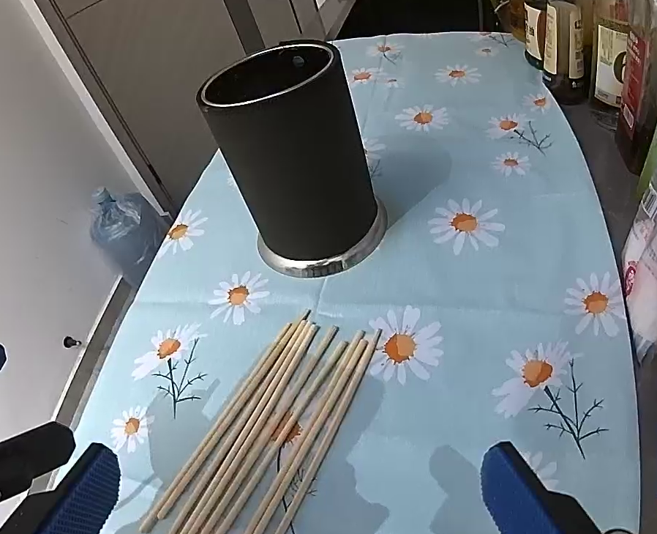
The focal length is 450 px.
Estimate the camera's range to the spot at pixel (295, 12). (Unit: millimetres) Return JSON.
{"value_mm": 1182}

Estimate the camera's range to the spot at pixel (151, 516). (Unit: millimetres) Return JSON.
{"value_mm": 262}

Estimate the camera's range to the spot at pixel (37, 527). (Unit: millimetres) Return JSON.
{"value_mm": 64}

